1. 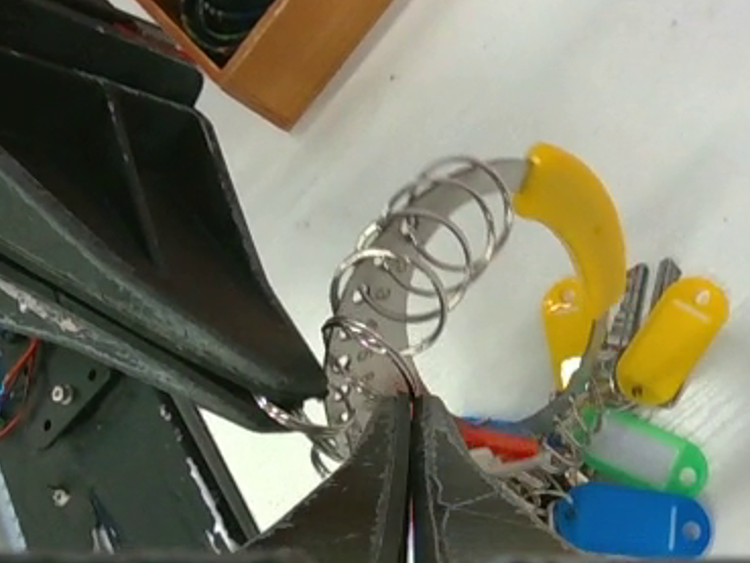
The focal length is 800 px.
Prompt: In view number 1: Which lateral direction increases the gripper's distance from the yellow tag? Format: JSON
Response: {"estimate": "left"}

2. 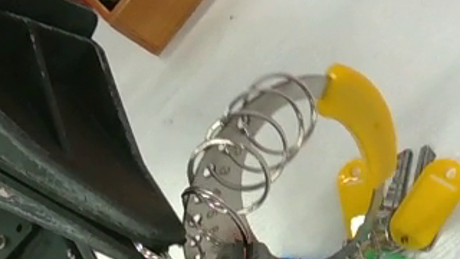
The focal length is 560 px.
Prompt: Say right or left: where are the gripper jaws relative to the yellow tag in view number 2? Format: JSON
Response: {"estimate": "left"}

